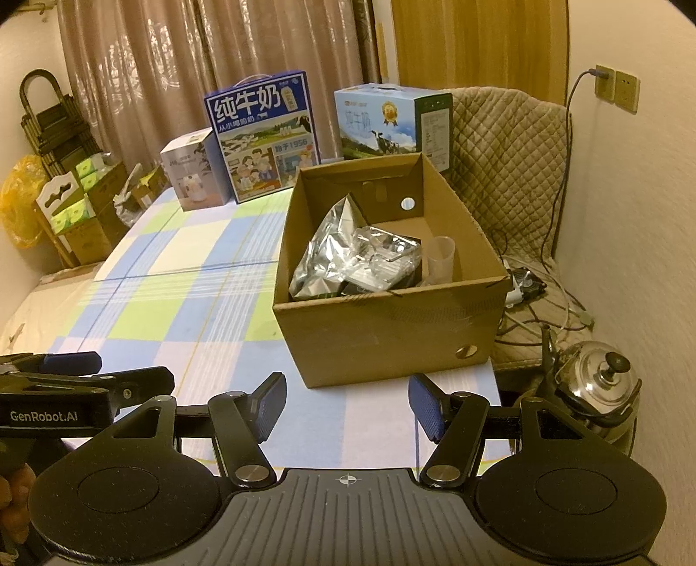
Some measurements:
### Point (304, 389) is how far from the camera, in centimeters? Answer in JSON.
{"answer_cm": 36.6}

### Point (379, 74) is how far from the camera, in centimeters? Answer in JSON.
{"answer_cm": 130.7}

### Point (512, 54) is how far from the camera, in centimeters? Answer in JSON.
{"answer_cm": 59.9}

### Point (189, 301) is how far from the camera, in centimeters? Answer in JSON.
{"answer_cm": 51.6}

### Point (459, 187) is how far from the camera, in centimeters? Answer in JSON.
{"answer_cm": 81.8}

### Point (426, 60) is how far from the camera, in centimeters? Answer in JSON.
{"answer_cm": 65.2}

